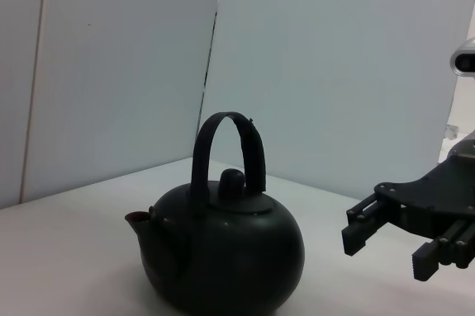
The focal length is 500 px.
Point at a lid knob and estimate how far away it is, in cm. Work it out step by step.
Position in the image: (231, 181)
Edges: (229, 201), (233, 169)
Size in pixels = sqrt((233 - 229)**2 + (201 - 169)**2) = 32 px
Actual size ~ 2.6 cm
Depth = focal length * actual size / size in pixels = 500 * 2.6 / 32 = 40.6 cm
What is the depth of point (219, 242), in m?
0.37
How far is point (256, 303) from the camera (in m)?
0.38
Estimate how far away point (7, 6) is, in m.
0.50
